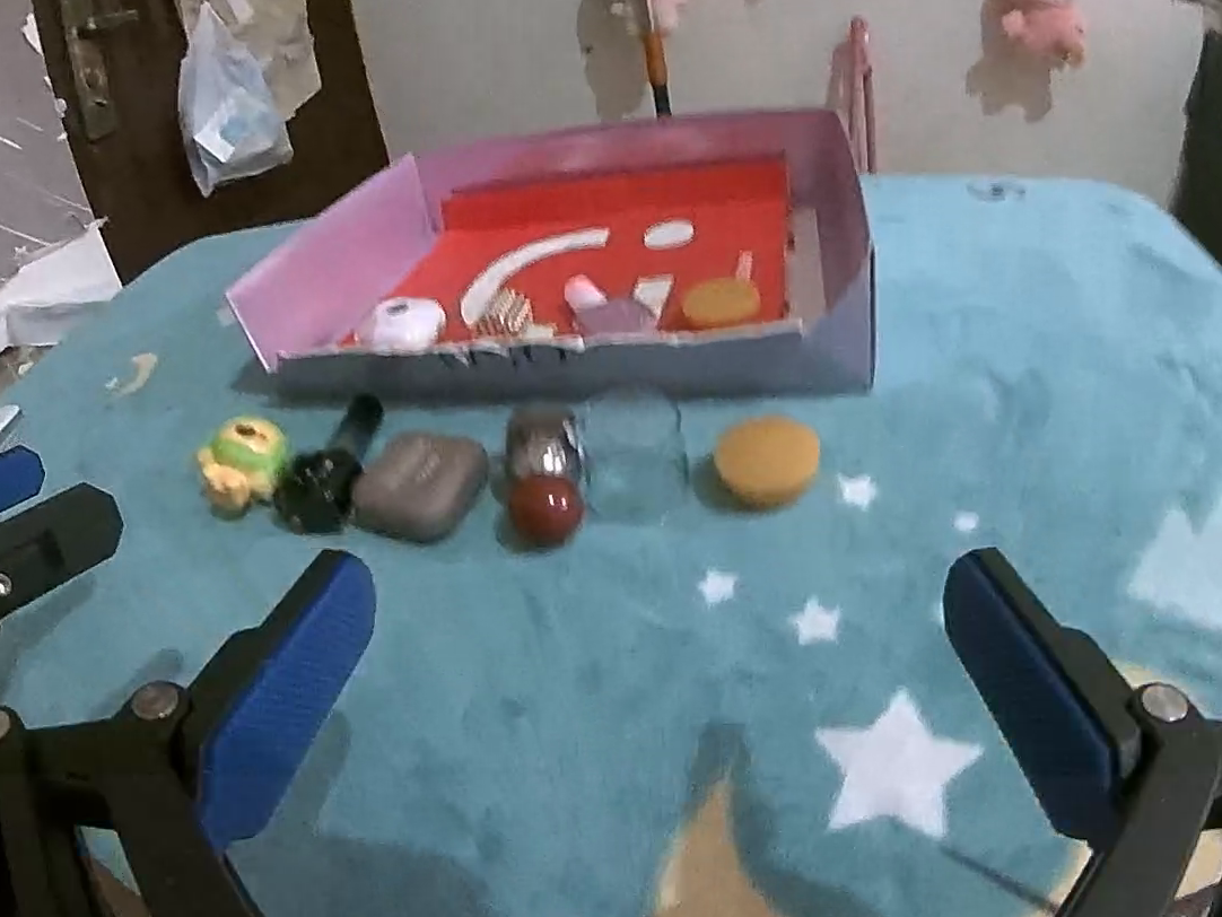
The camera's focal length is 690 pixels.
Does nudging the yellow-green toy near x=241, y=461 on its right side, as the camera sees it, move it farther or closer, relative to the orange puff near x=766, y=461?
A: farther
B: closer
A
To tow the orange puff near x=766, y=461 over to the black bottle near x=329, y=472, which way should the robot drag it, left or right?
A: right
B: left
B
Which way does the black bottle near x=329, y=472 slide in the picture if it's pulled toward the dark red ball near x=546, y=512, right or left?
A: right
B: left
A
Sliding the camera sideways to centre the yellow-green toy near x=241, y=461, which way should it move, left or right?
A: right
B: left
B
